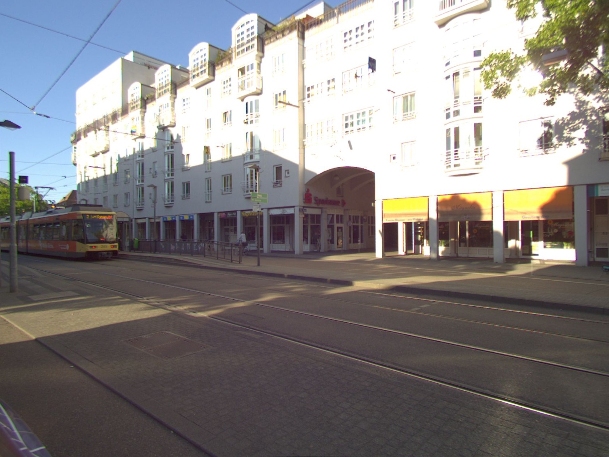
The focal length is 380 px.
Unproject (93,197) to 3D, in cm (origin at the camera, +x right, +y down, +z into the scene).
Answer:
(-2974, -425, 5361)

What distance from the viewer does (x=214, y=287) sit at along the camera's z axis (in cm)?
1121

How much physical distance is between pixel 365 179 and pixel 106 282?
73.5 ft

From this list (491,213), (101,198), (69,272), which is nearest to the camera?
(69,272)

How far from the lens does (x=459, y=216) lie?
19.7 metres

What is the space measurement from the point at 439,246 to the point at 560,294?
12122 millimetres

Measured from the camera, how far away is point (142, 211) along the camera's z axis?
43516 millimetres

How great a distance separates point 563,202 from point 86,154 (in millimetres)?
56409

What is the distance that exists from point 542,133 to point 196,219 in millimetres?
28599

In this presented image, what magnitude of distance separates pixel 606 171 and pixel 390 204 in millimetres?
10067

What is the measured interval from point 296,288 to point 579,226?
1620 centimetres

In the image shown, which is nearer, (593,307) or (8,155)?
(593,307)

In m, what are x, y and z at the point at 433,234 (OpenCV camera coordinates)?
(7.02, 0.34, 20.58)

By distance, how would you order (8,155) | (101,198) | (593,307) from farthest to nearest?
(101,198)
(8,155)
(593,307)

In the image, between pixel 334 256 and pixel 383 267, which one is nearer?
pixel 383 267

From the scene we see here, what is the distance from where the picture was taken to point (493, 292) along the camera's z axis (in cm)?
880

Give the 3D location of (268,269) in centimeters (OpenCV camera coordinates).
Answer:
(-148, 164, 1550)

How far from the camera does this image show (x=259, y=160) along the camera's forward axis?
30.1m

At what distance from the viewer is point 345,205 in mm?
31480

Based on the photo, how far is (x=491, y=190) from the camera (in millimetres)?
18597

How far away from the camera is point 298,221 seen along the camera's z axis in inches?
1075

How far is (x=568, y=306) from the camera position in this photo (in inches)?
295

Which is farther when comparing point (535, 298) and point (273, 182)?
point (273, 182)
